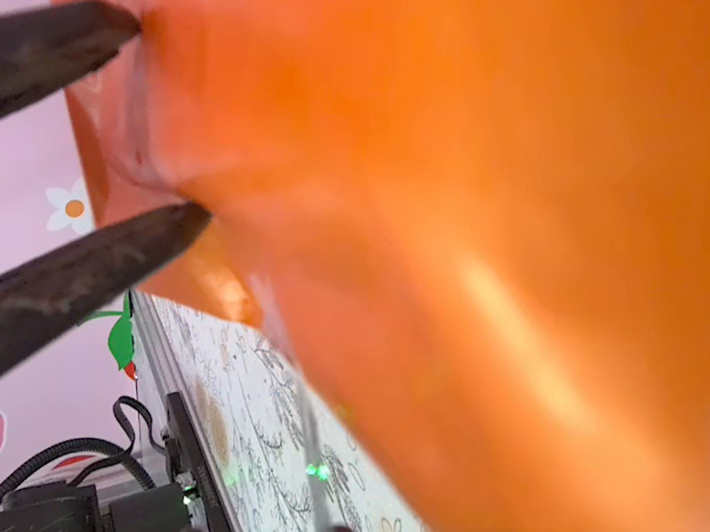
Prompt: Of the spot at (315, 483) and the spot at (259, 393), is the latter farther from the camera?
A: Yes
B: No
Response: A

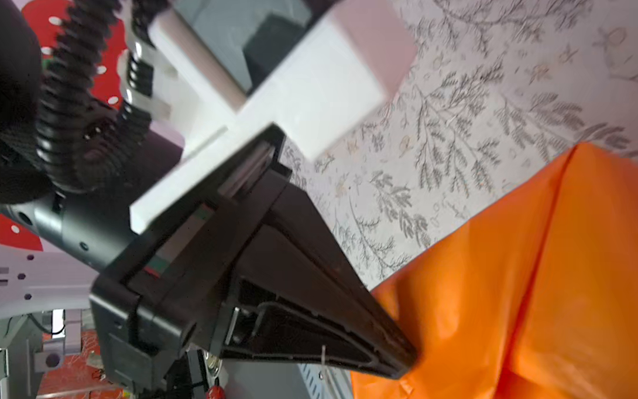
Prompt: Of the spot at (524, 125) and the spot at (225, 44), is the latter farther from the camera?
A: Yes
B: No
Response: B

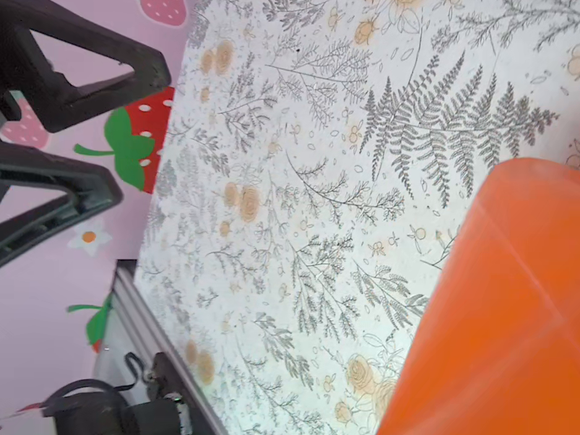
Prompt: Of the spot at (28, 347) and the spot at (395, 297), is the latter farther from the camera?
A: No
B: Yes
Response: A

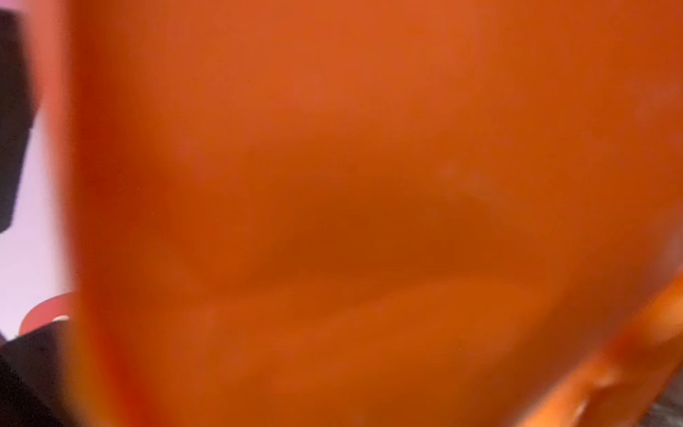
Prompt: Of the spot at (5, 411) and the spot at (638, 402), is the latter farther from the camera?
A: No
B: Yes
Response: A

